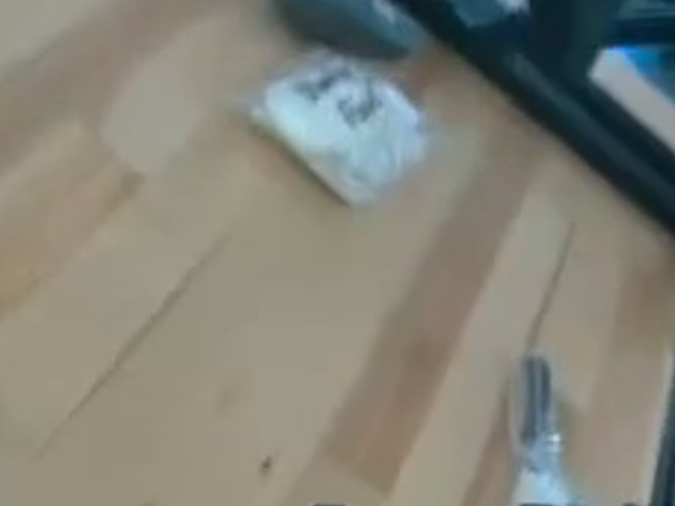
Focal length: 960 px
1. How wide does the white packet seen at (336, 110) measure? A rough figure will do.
It measures about 85 mm.
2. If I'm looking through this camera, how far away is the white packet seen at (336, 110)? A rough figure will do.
Around 526 mm.
